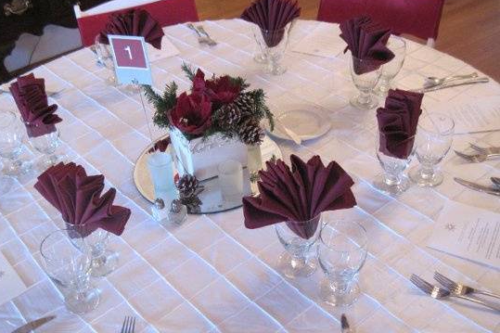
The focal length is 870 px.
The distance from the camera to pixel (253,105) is 6 ft.
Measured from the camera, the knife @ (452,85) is 7 ft away.
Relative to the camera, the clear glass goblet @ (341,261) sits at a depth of 5 ft.
